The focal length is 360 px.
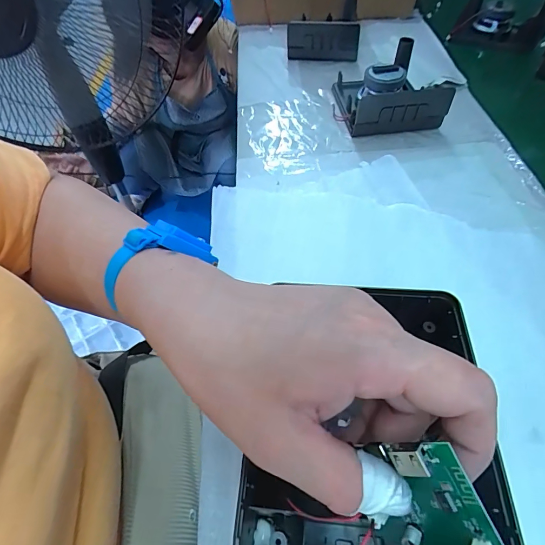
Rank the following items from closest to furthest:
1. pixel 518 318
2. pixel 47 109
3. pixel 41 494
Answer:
pixel 41 494 < pixel 518 318 < pixel 47 109

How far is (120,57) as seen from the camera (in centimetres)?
86.8

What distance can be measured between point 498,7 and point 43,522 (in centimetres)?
95.0

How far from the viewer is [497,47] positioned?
72.7 centimetres

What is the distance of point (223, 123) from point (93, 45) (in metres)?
0.375

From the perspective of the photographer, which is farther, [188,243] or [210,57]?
[210,57]

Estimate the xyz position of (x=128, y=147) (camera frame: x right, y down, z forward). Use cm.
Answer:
(-44.4, -38.4, 110.4)

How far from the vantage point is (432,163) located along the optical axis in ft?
1.478

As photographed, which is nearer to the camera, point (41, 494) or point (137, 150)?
point (41, 494)

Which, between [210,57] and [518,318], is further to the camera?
[210,57]

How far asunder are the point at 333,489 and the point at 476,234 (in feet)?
1.012

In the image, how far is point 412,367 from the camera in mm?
123

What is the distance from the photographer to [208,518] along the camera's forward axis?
8.67 inches

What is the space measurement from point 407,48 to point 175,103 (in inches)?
27.50

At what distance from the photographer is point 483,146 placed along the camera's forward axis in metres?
0.453

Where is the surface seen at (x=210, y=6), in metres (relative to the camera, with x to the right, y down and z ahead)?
(-0.129, -0.547, 0.737)

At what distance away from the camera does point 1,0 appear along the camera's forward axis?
1.205 ft

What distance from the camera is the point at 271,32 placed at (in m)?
0.669

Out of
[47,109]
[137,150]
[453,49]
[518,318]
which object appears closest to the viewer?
[518,318]

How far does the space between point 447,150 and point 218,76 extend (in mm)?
709

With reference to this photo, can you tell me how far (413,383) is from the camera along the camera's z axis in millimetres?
123

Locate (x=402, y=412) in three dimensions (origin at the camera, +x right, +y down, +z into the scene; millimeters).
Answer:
(55, 59, 151)

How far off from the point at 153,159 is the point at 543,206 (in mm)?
1043
